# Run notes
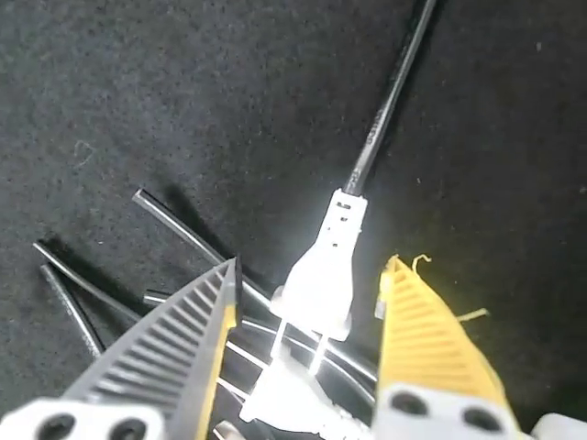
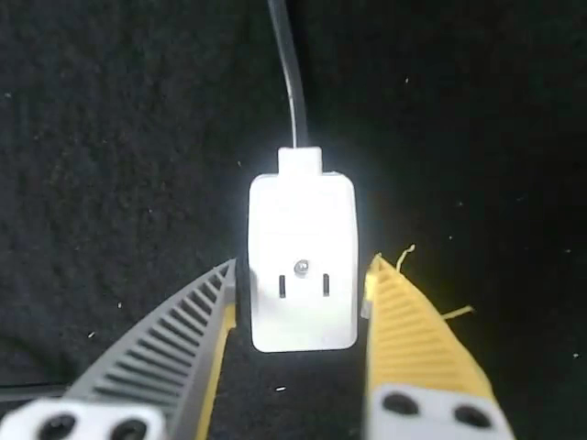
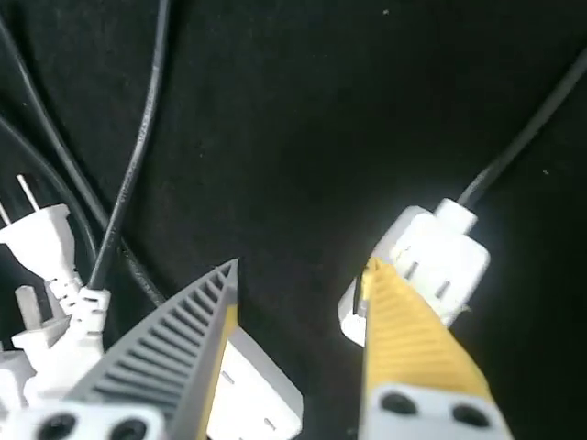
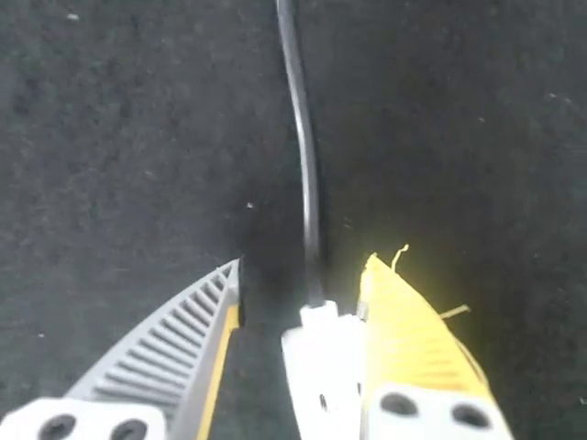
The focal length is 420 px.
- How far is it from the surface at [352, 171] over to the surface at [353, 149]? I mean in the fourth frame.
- The vector from the surface at [352, 171] to the surface at [353, 149] has a length of 8mm.
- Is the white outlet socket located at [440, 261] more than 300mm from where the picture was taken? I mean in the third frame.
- no
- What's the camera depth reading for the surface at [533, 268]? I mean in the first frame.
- The range from the camera to the surface at [533, 268] is 112mm.
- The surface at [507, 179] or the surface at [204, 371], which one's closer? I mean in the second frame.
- Between the surface at [204, 371] and the surface at [507, 179], the one closer to the camera is the surface at [204, 371].
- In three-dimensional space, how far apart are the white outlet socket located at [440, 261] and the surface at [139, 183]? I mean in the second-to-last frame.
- The real-world distance between the white outlet socket located at [440, 261] and the surface at [139, 183] is approximately 114mm.
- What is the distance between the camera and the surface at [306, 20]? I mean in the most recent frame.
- Seen from the camera, the surface at [306, 20] lies at a depth of 145mm.
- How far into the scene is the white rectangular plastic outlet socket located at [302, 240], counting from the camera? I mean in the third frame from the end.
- The distance between the camera and the white rectangular plastic outlet socket located at [302, 240] comes out to 114mm.
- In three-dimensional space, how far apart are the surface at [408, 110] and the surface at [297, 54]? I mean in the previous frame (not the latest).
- From the surface at [408, 110] to the surface at [297, 54] it is 45mm.
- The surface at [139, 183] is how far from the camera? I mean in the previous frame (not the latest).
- By my estimate, the surface at [139, 183] is 163mm from the camera.
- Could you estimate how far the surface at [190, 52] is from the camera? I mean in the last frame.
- The depth of the surface at [190, 52] is 141mm.
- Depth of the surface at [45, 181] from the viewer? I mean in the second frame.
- Measured from the camera, the surface at [45, 181] is 135mm away.
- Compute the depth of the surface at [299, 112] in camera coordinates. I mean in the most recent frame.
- Looking through the camera, the surface at [299, 112] is about 144mm away.
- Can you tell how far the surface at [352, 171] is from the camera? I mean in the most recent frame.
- From the lens, the surface at [352, 171] is about 148mm away.
